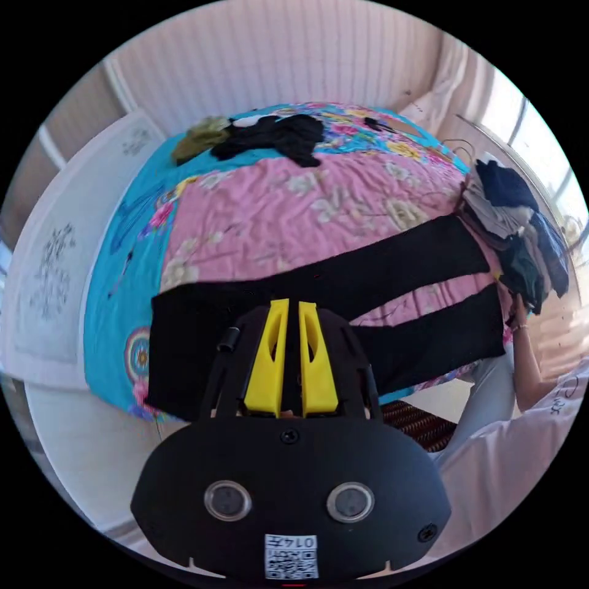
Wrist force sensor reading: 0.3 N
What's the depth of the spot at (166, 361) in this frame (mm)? 376 mm
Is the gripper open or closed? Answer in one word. Closed
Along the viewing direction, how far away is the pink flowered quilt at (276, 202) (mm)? 507 mm
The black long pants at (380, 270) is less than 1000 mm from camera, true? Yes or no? yes
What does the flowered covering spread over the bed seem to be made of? Fabric
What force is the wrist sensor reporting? 0.3 N
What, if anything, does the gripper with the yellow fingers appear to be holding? Nothing that can be seen
